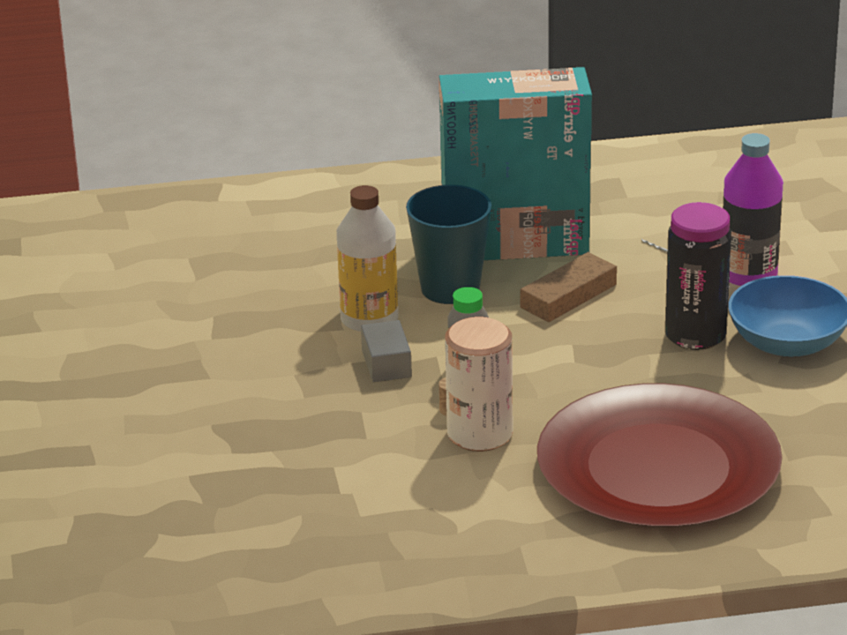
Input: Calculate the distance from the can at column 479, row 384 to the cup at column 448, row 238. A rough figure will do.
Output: 0.3 m
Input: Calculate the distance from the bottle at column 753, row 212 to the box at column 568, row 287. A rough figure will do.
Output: 0.2 m
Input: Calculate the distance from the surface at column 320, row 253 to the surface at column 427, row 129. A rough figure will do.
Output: 2.0 m
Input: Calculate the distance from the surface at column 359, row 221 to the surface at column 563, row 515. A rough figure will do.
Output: 0.4 m
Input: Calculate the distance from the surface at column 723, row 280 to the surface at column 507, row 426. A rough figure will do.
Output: 0.3 m
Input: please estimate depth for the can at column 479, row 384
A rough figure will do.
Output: 2.5 m
